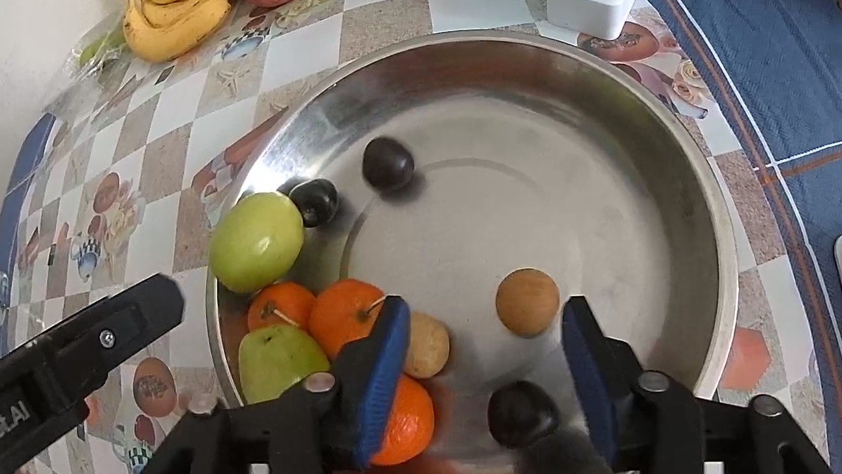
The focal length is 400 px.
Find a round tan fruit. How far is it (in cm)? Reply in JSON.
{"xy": [527, 302], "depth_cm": 15.5}
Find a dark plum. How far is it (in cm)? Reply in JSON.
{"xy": [522, 413], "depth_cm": 13.0}
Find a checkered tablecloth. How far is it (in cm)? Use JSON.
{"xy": [380, 17], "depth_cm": 25.6}
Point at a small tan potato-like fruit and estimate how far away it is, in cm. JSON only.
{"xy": [427, 345], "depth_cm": 14.6}
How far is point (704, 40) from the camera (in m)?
0.21
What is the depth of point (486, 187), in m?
0.19
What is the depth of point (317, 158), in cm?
20.1
